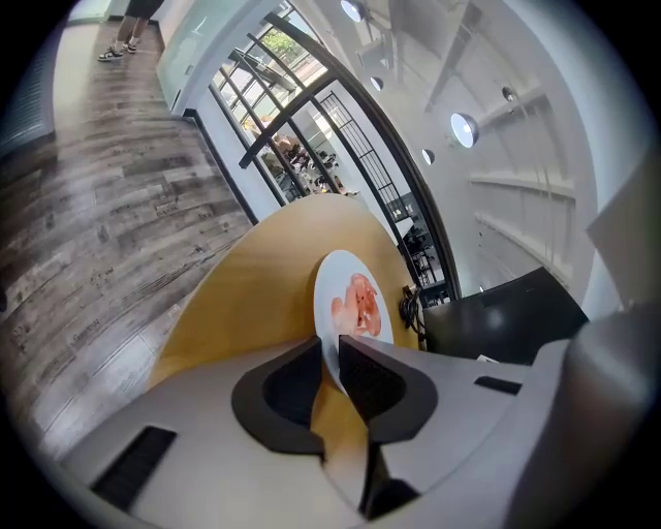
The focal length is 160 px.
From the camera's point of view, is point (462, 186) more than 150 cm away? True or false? true
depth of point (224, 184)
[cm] 82 cm
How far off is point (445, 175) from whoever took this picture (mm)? 3718 mm
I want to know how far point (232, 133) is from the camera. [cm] 84 cm
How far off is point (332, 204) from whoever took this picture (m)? 0.21 m
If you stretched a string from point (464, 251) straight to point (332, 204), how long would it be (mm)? 6213 mm
